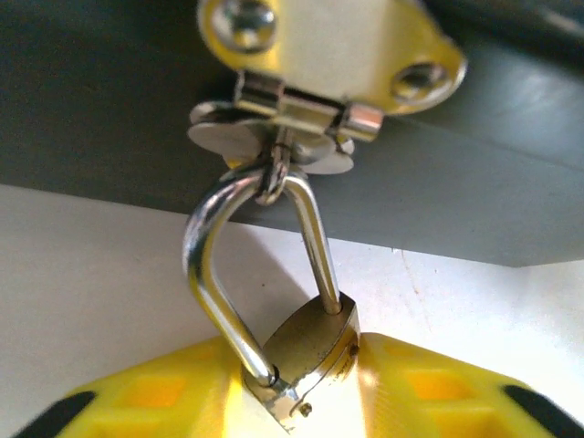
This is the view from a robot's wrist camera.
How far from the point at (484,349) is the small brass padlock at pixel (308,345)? 0.073 m
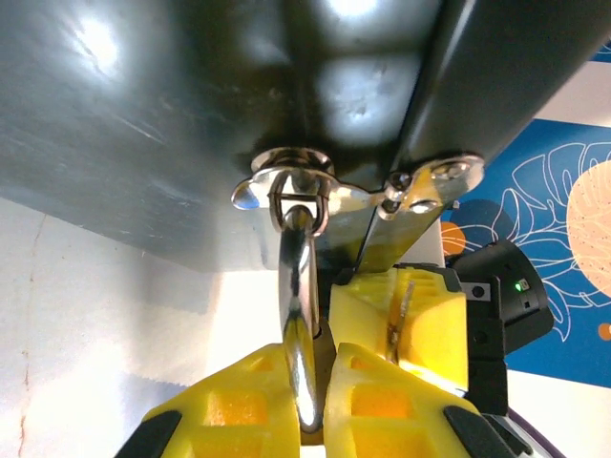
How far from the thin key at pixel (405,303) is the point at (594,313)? 0.643 m
